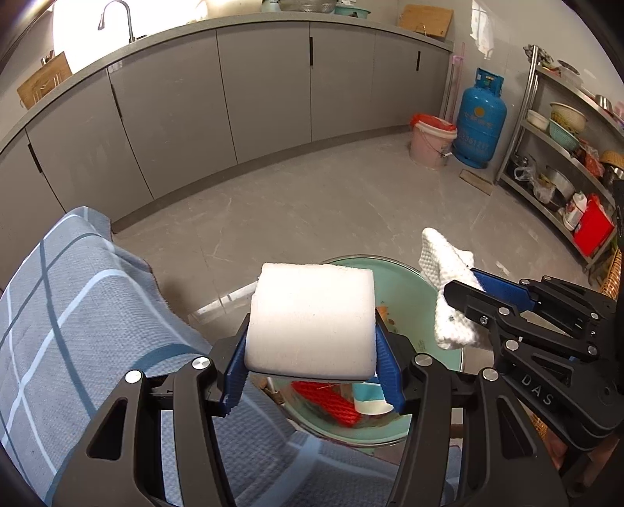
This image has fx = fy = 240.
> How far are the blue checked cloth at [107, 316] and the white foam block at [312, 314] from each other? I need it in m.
0.154 m
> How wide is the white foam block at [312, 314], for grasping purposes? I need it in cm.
5.4 cm
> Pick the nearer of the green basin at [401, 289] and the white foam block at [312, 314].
the white foam block
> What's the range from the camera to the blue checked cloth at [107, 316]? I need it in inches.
5.0 in
